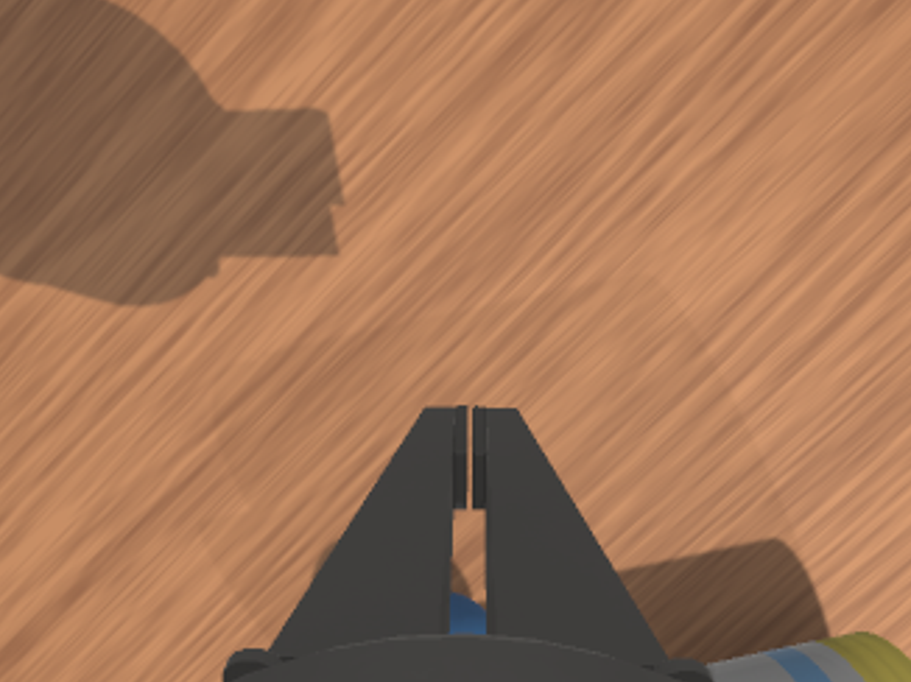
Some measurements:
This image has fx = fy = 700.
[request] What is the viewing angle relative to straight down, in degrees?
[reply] 10°
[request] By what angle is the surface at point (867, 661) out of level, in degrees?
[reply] 89°
